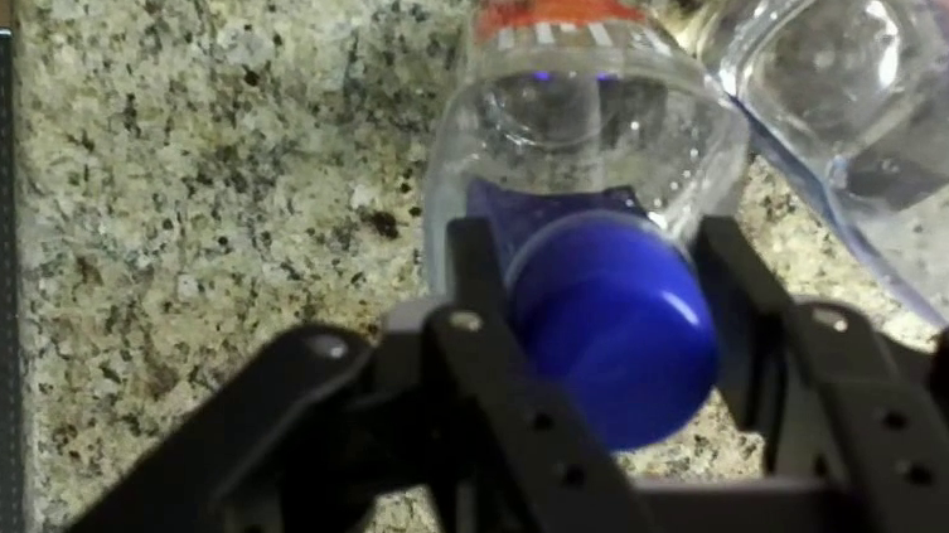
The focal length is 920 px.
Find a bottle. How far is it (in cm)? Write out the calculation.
Position in the image: (591, 130)
Edges: (425, 194), (693, 233)
Span in pixels = sqrt((693 - 425)**2 + (233 - 194)**2) = 271 px
Physical span ~ 5.0 cm
Distance from the camera = focal length * physical span / span in pixels = 920 * 5.0 / 271 = 17.0 cm
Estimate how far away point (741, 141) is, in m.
0.174
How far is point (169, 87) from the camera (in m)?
0.311
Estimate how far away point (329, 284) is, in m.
0.335
